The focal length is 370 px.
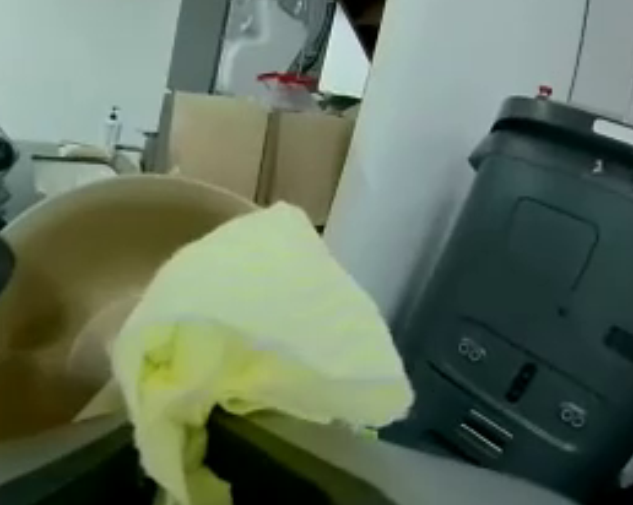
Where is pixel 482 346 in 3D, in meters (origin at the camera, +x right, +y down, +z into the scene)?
(0.334, 0.186, 0.750)

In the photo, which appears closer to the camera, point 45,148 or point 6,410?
point 6,410

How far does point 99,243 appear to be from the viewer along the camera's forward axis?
0.10 meters

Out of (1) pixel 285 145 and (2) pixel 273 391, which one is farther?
(1) pixel 285 145

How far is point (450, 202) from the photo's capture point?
108.9 cm

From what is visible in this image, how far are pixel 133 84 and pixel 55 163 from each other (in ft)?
6.60

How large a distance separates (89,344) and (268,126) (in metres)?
0.69

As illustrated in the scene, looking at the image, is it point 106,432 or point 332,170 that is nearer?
point 106,432

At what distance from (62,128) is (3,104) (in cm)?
51.7

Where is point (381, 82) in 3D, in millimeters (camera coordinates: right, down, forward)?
(153, -361, 777)

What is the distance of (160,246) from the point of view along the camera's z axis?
0.11m

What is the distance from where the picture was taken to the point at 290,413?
0.323 ft

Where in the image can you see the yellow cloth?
[261,319]

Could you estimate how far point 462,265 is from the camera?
0.79 metres

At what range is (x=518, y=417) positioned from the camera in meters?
0.70

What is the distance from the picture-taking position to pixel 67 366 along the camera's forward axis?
106 mm

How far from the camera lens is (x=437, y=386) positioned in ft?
2.66

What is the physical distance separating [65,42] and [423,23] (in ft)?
9.09
